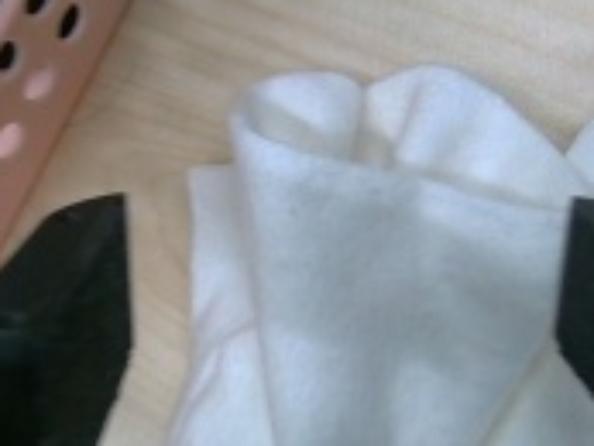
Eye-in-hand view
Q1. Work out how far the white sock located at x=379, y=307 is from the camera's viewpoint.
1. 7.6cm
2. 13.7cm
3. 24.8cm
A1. 2

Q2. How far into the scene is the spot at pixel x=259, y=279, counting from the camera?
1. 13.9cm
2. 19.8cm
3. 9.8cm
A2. 1

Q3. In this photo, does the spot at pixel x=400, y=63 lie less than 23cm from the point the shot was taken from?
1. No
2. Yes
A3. 2

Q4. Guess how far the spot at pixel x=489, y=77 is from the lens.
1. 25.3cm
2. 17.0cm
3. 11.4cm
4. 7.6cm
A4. 2

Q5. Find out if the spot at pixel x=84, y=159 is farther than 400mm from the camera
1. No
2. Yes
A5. 1

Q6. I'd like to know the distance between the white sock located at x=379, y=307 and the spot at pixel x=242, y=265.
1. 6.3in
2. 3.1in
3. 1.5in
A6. 3

